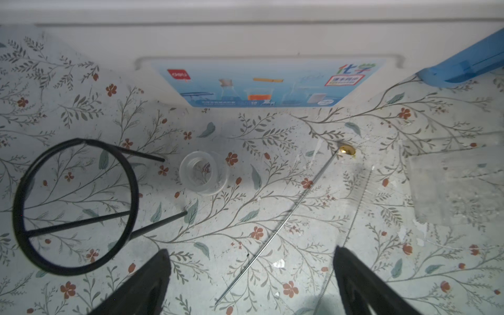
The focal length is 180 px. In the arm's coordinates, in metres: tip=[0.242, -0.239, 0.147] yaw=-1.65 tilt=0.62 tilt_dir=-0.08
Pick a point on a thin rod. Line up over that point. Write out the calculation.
Thin rod: pixel (328, 163)
Where the gripper would land: (250, 217)
Gap right in the image ≈ 0.103 m
Gap up in the image ≈ 0.063 m
Image right, in the arm's axes = (cos(yaw), sin(yaw)) = (cos(-1.65), sin(-1.65)) = (-0.079, -0.997)
Image up, in the arm's axes = (-sin(yaw), cos(yaw)) = (0.997, -0.079)
Move = gap right × image right + gap up × image up = 0.103 × (-0.079, -0.997) + 0.063 × (0.997, -0.079) = (0.055, -0.108) m
Target = tip + move = (0.242, -0.239) + (0.055, -0.108) = (0.297, -0.347) m
Distance to move = √(0.055² + (-0.108)²) = 0.121 m
Lined up before moving (within 0.02 m)? 0.121 ≥ 0.02, so no
